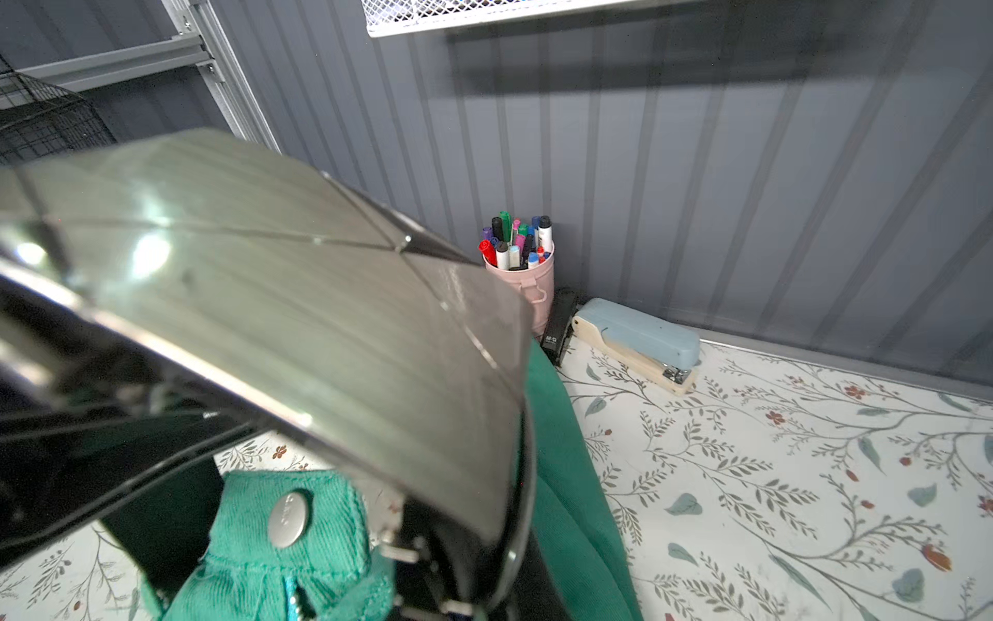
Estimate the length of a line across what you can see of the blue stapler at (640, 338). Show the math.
Real size ≈ 6.5 cm
Edge pixels: (626, 364), (652, 317)
Size in the image = √((652 − 626)² + (364 − 317)²) = 54 px
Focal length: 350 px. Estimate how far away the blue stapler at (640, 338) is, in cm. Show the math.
Distance = focal length × real size ÷ size in the image = 350 × 6.5 ÷ 54 = 42.1 cm
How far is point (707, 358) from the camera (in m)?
0.431
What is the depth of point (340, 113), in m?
0.549
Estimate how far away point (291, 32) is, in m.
0.501
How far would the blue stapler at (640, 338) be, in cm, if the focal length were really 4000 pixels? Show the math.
Distance = focal length × real size ÷ size in the image = 4000 × 6.5 ÷ 54 = 481.5 cm
